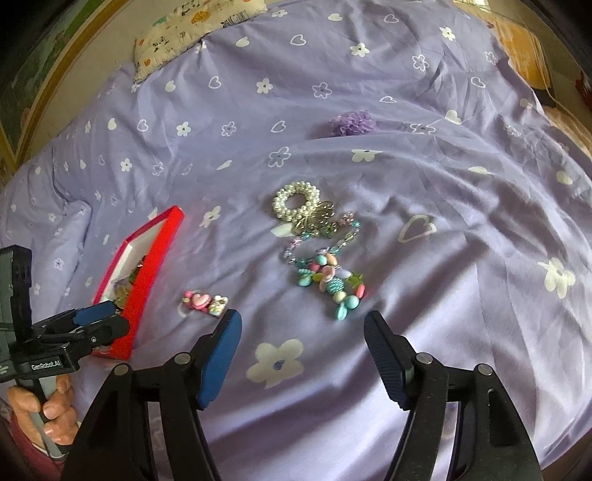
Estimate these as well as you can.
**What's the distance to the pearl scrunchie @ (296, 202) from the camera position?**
I'd say 26.6 cm.

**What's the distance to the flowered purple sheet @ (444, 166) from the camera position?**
I'd say 20.8 cm.

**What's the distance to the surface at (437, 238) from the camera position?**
I'd say 15.4 cm.

